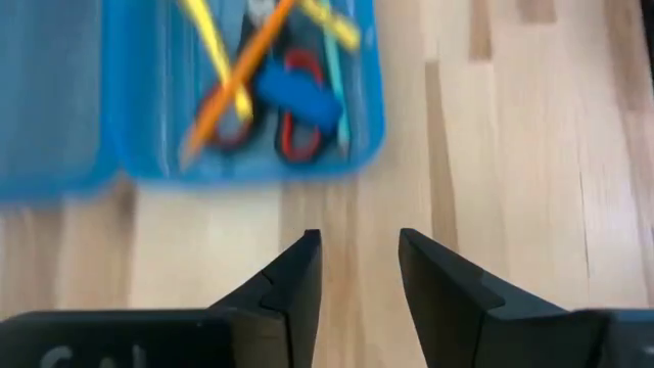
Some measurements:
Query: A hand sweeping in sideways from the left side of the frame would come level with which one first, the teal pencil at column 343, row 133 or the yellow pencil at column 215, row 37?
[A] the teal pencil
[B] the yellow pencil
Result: B
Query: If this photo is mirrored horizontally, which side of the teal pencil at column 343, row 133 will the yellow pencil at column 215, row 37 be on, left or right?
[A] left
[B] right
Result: B
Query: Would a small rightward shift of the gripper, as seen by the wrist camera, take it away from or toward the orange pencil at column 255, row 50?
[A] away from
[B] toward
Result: A
